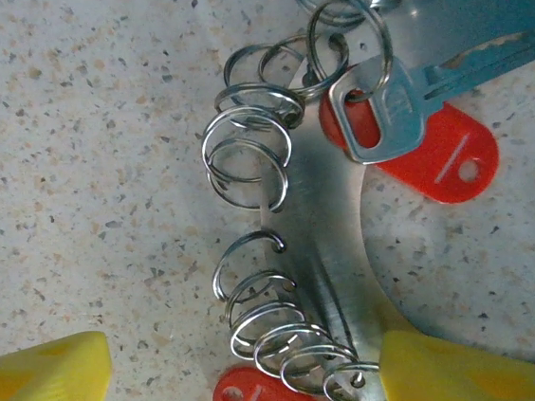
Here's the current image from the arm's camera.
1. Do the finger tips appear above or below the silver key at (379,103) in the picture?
Below
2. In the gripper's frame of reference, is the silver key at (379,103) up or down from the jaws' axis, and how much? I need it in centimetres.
5.5 centimetres up
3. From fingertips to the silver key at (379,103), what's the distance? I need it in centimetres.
7.1 centimetres
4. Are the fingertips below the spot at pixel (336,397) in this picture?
No
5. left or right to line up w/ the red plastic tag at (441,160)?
Right
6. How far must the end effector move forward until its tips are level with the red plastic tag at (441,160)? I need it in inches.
1.0 inches
